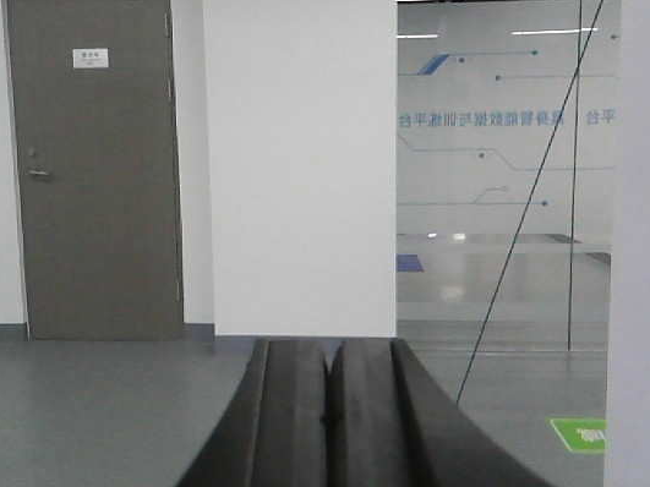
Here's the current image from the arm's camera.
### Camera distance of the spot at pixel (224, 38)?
3.08 m

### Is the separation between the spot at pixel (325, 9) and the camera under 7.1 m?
yes

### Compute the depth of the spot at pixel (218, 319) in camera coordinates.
3.29 m

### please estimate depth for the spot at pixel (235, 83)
3.11 m

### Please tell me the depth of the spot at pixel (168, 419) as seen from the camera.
2.57 m

